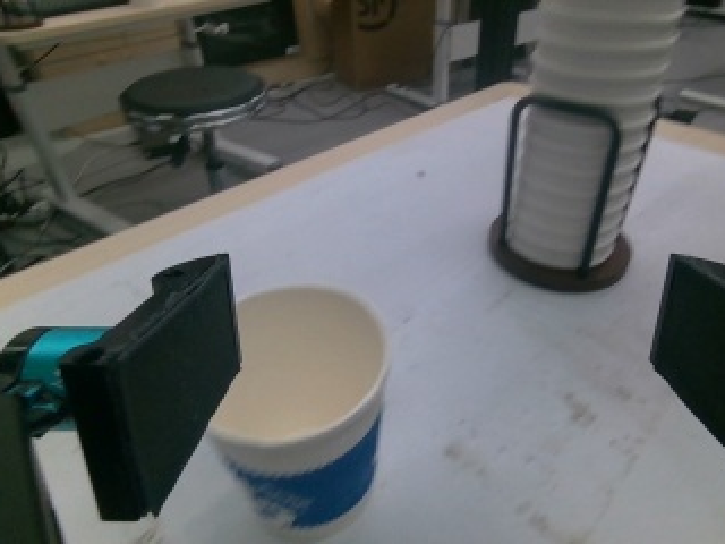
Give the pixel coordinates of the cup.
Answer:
[306, 418]

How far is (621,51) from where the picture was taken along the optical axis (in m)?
0.25

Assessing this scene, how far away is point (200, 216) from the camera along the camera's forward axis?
0.47 metres

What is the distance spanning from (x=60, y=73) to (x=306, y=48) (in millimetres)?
1423

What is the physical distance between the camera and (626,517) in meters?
0.21

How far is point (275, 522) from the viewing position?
8.20 inches

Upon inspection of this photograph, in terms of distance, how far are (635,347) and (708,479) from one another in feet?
0.28

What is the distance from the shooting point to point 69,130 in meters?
2.25

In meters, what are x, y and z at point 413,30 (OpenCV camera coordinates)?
(0.269, -1.258, 2.542)

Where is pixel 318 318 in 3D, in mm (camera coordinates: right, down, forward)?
(-18, 19, 208)

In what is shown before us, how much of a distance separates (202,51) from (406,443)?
269.4 centimetres

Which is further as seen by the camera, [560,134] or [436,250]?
[436,250]

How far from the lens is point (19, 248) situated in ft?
5.23

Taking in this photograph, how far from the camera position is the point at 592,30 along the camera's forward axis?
252mm

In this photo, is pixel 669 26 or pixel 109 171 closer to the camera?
pixel 669 26

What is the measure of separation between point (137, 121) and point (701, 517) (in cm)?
113.2

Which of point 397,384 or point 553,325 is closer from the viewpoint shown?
point 397,384

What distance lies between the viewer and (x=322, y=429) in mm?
159
